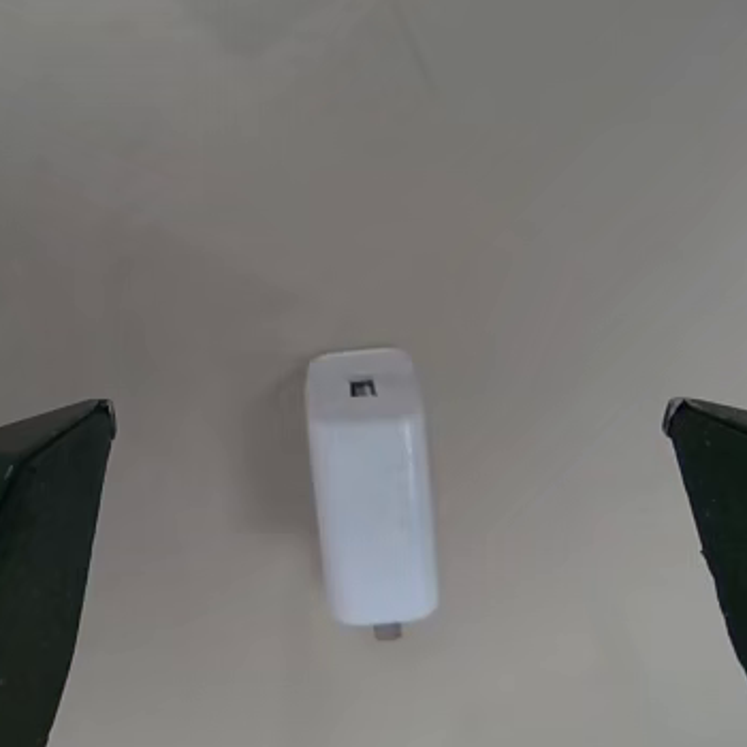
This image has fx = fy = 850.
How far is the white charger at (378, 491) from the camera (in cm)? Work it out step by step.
True span ≈ 2.2 cm
Endpoints: (313, 499), (430, 486)
Span in the image = √((430 - 313)² + (499 - 486)²) = 118 px
Distance from the camera = focal length × true span / span in the image = 850 × 2.2 / 118 = 15.8 cm
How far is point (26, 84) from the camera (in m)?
0.156
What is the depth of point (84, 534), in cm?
9.2
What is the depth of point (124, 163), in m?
0.162
